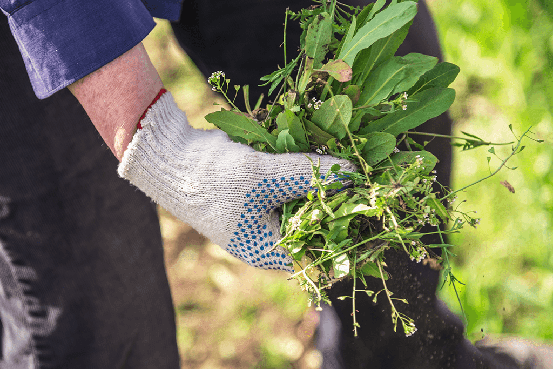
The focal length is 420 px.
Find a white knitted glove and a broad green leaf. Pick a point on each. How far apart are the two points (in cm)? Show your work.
White knitted glove: at (219, 182), depth ≈ 36.5 cm
Broad green leaf: at (413, 112), depth ≈ 34.0 cm
Offset in the image plane ≈ 17.1 cm
Depth offset = 36.5 − 34.0 = 2.5 cm
Distance = √(offset in the image plane² + depth offset²) = √(17.1² + 2.5²) = 17.3 cm
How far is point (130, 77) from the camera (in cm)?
36.9
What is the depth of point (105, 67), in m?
0.36
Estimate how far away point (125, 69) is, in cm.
36.5
